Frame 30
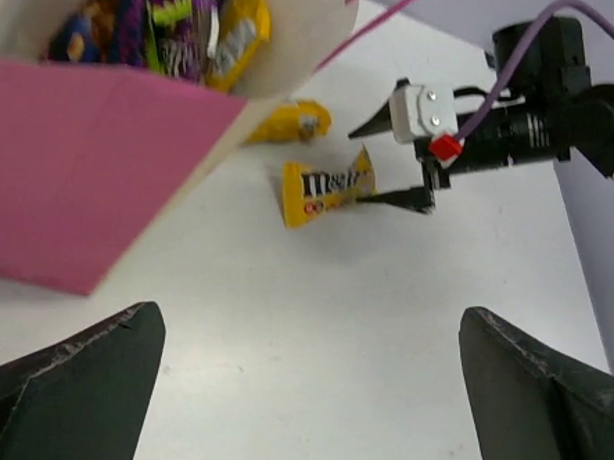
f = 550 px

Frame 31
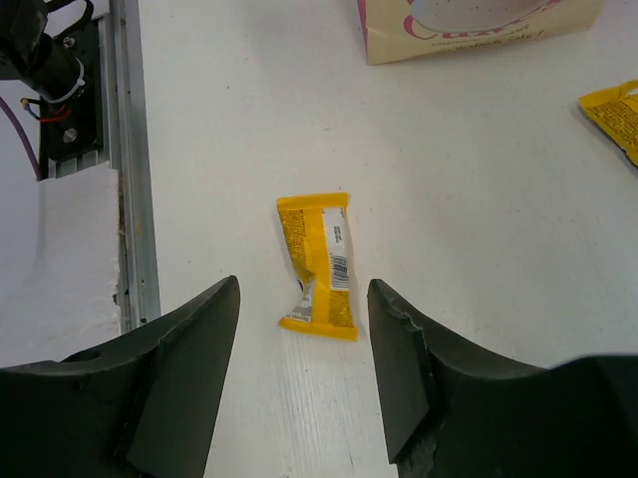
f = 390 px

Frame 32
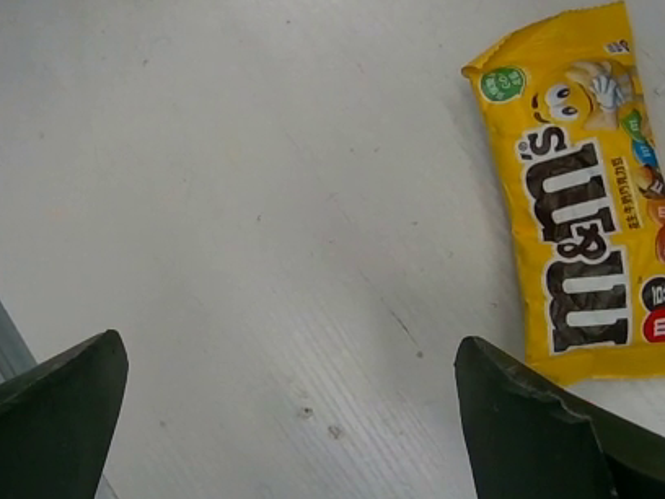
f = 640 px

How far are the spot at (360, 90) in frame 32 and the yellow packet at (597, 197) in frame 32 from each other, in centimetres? 10.5 centimetres
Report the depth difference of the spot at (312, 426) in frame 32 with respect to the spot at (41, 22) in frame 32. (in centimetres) -5.7 centimetres
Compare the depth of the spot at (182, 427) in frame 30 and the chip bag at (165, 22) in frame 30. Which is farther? The spot at (182, 427) in frame 30
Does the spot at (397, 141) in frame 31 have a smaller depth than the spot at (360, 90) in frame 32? No
